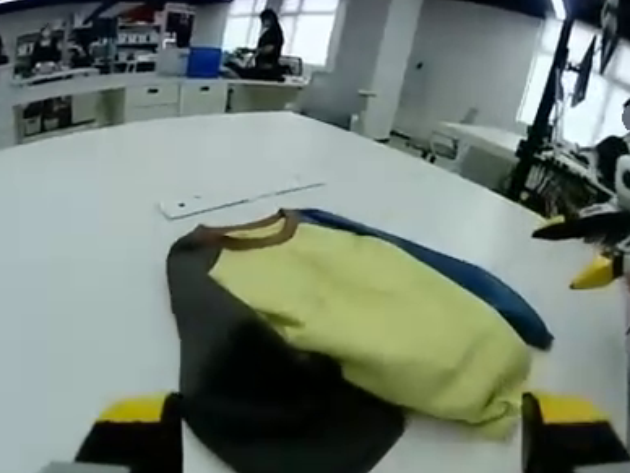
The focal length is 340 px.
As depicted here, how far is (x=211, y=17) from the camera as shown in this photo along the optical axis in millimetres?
6477

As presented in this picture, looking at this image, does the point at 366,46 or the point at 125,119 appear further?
the point at 366,46

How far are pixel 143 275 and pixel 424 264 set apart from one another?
11.78 inches

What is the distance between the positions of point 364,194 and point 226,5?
7.796 metres

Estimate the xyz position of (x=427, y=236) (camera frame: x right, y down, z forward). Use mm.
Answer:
(168, -1, 494)

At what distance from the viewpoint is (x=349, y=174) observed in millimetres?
689

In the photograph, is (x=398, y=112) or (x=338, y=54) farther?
(x=398, y=112)

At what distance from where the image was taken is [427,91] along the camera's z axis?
15.502ft

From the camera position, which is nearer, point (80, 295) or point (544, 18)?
point (80, 295)

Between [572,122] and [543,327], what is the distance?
4673mm

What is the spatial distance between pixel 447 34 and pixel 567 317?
5.318m

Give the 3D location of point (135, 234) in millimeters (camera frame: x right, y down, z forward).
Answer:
(-218, -4, 375)

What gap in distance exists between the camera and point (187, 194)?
48.9cm

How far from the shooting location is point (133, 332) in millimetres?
250

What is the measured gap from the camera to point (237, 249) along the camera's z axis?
37.5 centimetres

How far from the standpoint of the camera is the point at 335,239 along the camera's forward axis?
16.66 inches

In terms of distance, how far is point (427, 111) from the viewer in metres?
4.801

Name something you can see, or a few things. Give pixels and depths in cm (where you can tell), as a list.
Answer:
- white table (8, 262)
- thin white strip (239, 197): 50.4 cm
- garment (349, 319): 26.1 cm
